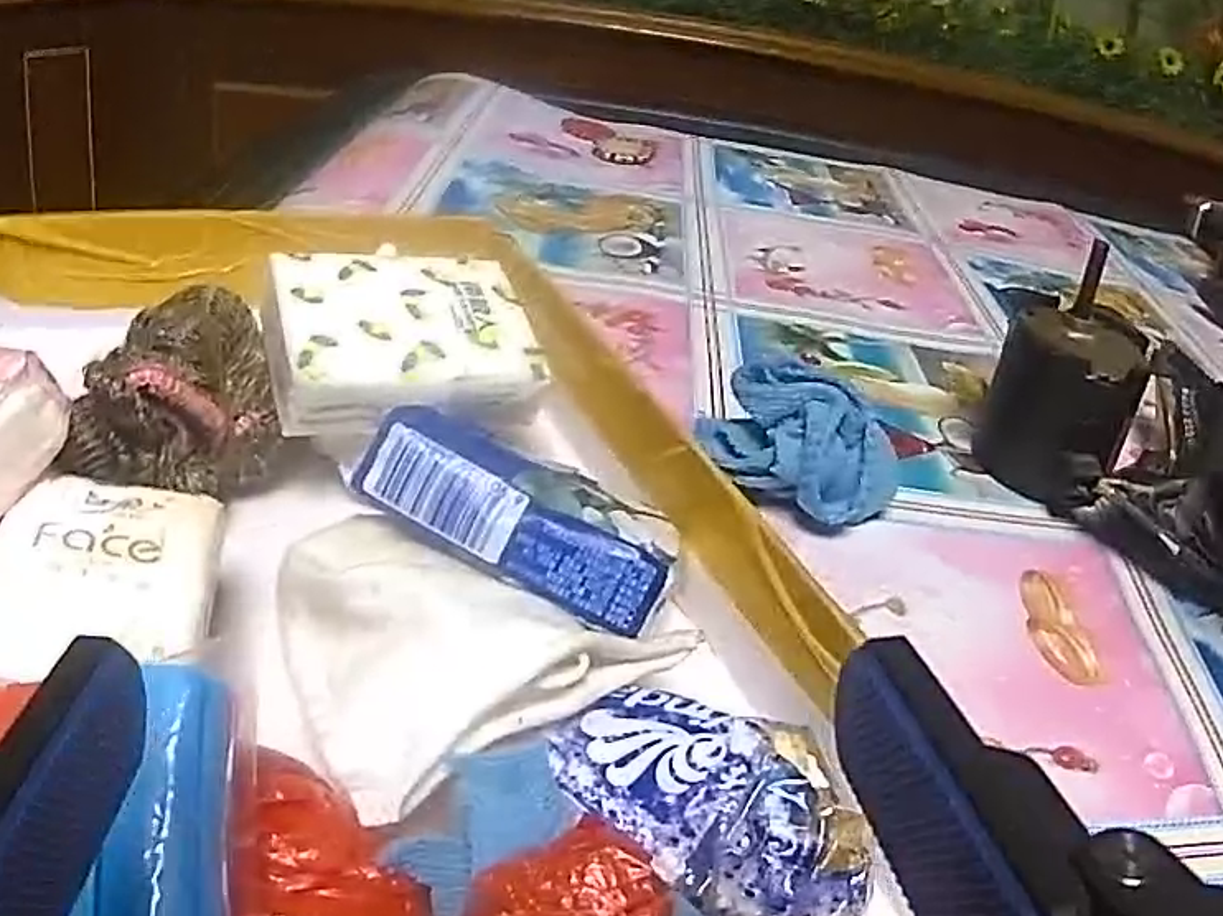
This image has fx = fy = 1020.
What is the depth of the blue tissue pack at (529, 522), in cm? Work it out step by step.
Actual span ≈ 7.4 cm
Edges: (371, 441), (665, 593)
Span in pixels = √((665 - 371)² + (593 - 441)²) = 331 px
Distance from the camera = focal length · actual span / span in pixels = 1020 · 7.4 / 331 = 22.8 cm
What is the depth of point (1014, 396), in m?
0.333
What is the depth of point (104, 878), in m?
0.123
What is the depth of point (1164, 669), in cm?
25.4
